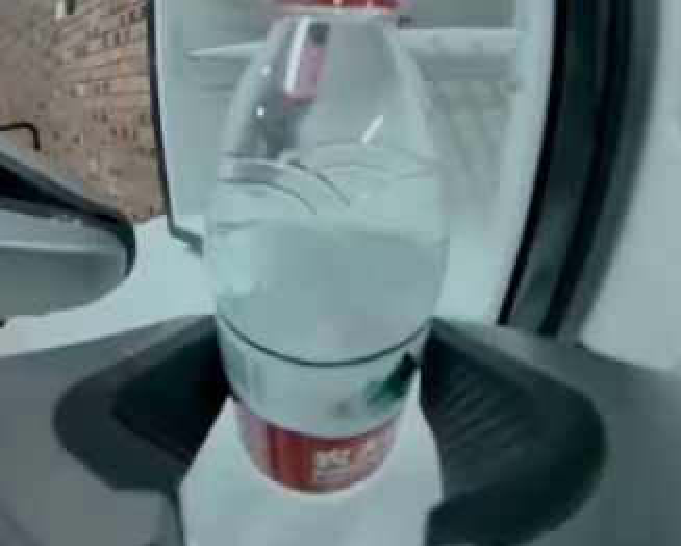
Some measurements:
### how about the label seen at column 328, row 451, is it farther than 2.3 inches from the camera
yes

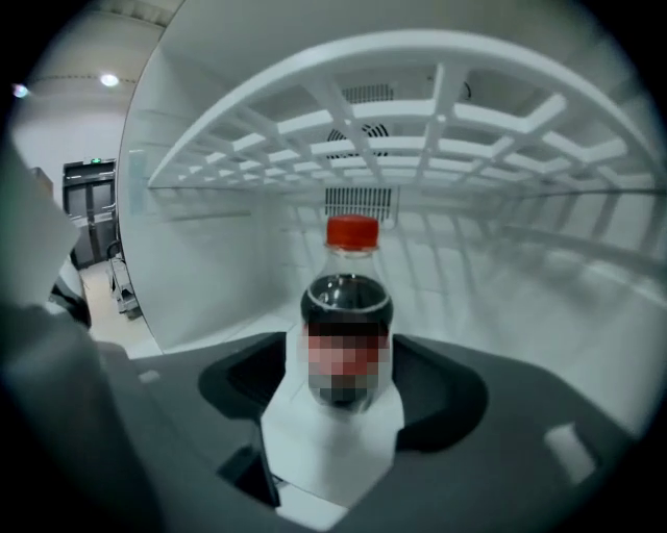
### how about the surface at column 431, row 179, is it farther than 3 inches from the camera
yes

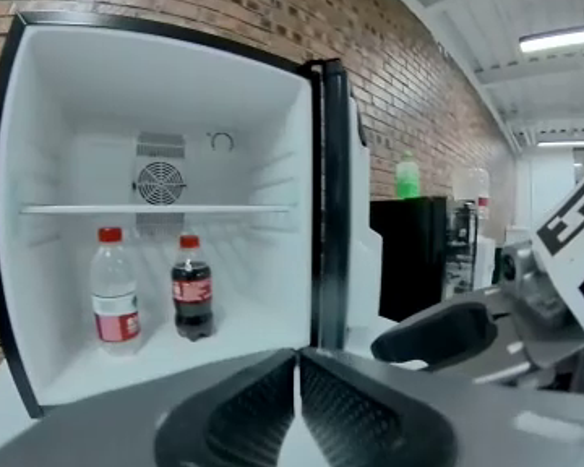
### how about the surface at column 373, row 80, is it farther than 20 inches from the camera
yes

